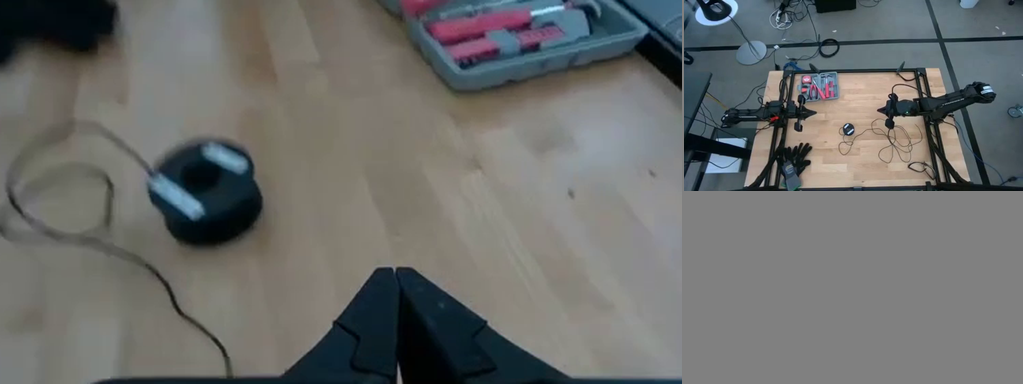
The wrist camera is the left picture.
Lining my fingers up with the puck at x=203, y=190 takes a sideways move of 10 centimeters left.
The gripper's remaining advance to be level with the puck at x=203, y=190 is 16 centimeters.
